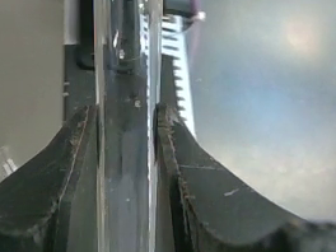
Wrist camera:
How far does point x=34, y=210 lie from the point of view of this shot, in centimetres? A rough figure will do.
Roughly 8 cm.
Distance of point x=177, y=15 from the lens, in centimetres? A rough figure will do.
Roughly 53 cm.
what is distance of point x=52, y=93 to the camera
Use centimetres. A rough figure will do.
Roughly 43 cm.
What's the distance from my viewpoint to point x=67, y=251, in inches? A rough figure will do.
Roughly 3 in.
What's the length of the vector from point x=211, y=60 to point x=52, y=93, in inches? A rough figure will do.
Roughly 7 in.
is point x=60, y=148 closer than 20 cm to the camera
Yes.
